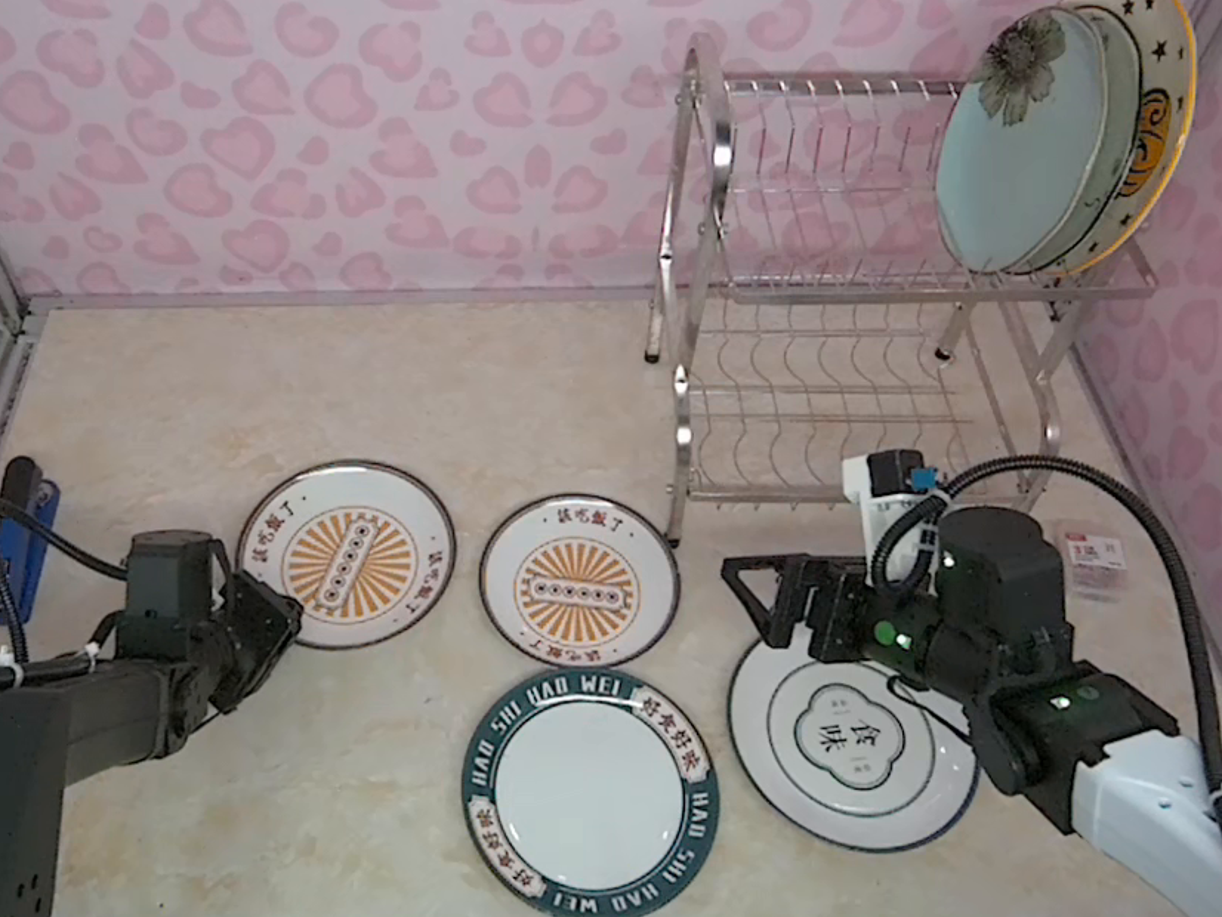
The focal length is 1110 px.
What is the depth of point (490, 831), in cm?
84.9
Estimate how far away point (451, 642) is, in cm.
96.8
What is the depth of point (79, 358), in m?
1.192
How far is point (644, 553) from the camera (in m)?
1.017
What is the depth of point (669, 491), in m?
0.978
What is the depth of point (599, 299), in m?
1.234
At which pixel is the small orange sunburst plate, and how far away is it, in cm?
(585, 580), 99.8 cm
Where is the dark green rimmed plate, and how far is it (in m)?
(586, 799), 0.868 m
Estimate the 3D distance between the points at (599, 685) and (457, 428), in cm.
31.0
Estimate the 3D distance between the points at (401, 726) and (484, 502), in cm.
23.2
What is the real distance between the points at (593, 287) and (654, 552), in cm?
36.4
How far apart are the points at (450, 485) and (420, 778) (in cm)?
28.8
